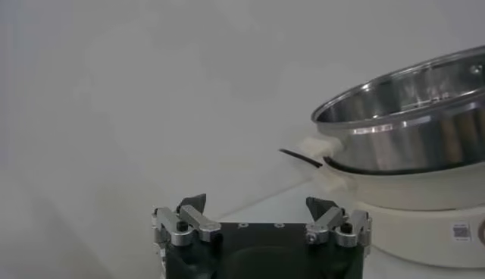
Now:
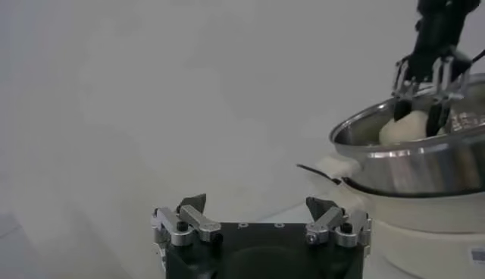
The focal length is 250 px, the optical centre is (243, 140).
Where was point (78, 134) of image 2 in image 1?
[43, 119]
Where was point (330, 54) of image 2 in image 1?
[313, 35]
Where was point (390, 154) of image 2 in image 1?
[373, 129]
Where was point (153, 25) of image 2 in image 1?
[124, 0]
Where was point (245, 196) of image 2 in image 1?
[227, 184]
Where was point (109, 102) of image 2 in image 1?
[77, 85]
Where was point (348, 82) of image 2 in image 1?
[332, 64]
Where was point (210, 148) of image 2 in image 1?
[189, 134]
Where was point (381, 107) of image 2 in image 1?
[365, 87]
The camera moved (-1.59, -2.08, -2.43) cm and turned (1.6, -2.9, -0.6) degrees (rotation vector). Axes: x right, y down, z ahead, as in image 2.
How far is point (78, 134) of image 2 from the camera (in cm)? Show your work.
Same point in image 1: (43, 119)
Lens distortion: small
Without the rotation = (43, 119) rotated by (-1.6, 2.9, 0.6) degrees = (64, 125)
Parallax in x = 64 - 78 = -14 px
Pixels from centre = 64 - 243 = -179 px
Depth = (focal length × move right - pixels from centre × move ahead) / parallax = (250 × (-1.59) - (-179) × (-2.43)) / (-14) = (-397.5 - 434.97) / (-14) = -832.47 / (-14) = 59.5 cm
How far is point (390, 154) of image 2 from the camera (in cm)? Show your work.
Same point in image 1: (373, 129)
Lens distortion: small
Without the rotation = (373, 129) rotated by (-1.6, 2.9, 0.6) degrees = (389, 137)
Parallax in y = 137 - 154 = -17 px
Pixels from centre = 137 - 140 = -3 px
Depth = (focal length × move down - pixels from centre × move ahead) / parallax = (250 × (-2.08) - (-3) × (-2.43)) / (-17) = (-520 - 7.29) / (-17) = -527.29 / (-17) = 31.0 cm
